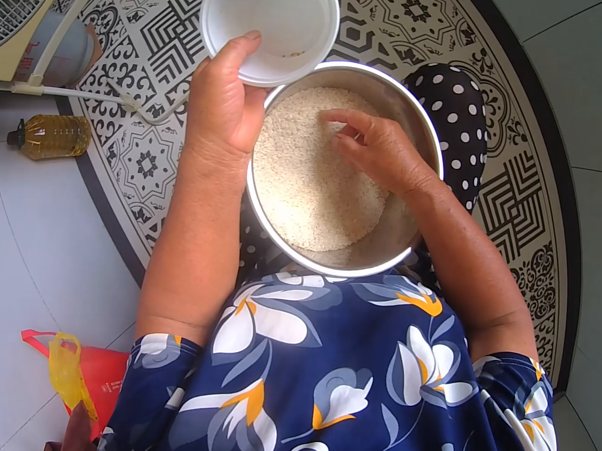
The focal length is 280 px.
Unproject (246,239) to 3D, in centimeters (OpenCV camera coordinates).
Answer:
(-7.8, 2.0, 39.9)

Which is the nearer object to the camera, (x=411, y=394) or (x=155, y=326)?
(x=411, y=394)

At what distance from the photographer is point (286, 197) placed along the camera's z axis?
0.354 metres

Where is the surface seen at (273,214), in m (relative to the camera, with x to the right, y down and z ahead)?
(-0.034, -0.014, 0.353)

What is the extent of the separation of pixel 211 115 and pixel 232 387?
0.691 feet

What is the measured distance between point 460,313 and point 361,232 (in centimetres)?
18.8

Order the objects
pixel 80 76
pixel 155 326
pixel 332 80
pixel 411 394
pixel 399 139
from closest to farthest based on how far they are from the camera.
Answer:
pixel 411 394
pixel 155 326
pixel 399 139
pixel 332 80
pixel 80 76

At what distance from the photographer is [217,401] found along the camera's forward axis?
0.170 metres

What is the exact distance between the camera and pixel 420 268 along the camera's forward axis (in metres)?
0.348

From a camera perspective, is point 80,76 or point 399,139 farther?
point 80,76

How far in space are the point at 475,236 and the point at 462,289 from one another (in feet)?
0.187

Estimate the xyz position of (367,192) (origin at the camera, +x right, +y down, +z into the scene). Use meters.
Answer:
(0.099, -0.050, 0.411)

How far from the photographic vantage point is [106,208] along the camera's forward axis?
85.0cm

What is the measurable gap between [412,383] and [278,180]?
0.883ft

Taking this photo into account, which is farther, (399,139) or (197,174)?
(399,139)

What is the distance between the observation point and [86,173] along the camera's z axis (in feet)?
2.701

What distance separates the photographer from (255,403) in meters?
0.175

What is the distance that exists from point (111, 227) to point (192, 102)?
2.977 feet

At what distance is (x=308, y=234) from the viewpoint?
1.227ft

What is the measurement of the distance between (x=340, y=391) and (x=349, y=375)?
0.65 inches

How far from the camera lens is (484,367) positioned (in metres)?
0.196

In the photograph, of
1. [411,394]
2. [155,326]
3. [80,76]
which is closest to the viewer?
[411,394]

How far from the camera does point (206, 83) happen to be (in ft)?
0.607
